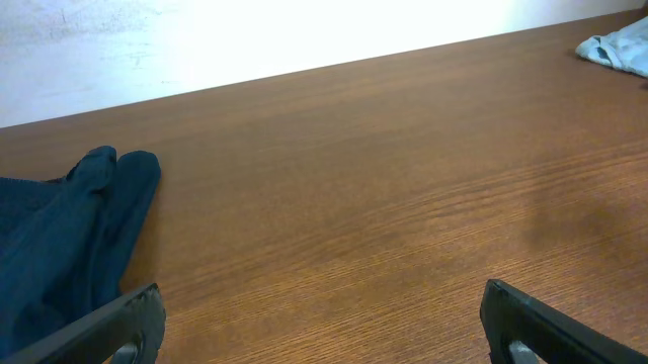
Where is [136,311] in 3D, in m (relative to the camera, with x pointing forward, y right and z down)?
(0.081, -0.047, 0.032)

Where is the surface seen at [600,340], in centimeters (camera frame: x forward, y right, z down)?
(6.1, 5.2, 3.0)

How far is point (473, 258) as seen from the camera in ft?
0.920

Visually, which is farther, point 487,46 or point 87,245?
point 487,46

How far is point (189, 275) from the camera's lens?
0.933ft

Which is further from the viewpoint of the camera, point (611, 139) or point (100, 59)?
point (100, 59)

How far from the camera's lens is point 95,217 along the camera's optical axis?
0.282 metres

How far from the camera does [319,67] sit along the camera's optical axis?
624 millimetres

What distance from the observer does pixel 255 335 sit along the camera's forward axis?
241mm

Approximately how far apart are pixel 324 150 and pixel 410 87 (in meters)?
0.218

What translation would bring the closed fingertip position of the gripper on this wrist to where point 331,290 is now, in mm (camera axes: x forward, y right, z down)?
(170, 6, 53)

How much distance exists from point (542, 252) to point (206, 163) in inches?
14.52

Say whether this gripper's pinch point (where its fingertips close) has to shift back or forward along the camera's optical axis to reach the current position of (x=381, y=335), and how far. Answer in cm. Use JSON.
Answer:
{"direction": "forward", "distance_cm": 14.0}

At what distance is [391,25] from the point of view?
627mm

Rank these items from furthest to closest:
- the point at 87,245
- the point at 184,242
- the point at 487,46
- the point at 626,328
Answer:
the point at 487,46, the point at 184,242, the point at 87,245, the point at 626,328

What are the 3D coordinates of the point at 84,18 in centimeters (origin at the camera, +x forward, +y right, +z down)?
(47.3, -34.9, -23.9)

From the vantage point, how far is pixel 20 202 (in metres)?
0.317

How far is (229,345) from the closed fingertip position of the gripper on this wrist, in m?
0.178

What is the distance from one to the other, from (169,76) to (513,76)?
58.0 cm

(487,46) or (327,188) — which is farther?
(487,46)

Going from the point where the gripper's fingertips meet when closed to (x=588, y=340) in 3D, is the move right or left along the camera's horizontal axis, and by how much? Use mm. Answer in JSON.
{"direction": "right", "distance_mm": 50}

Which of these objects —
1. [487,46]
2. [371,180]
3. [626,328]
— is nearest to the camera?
[626,328]

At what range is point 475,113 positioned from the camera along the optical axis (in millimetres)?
462

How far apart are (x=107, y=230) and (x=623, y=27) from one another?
992mm

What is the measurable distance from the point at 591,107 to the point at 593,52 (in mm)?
200

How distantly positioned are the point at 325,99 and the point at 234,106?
14.6 cm

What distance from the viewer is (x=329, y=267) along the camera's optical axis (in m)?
0.282
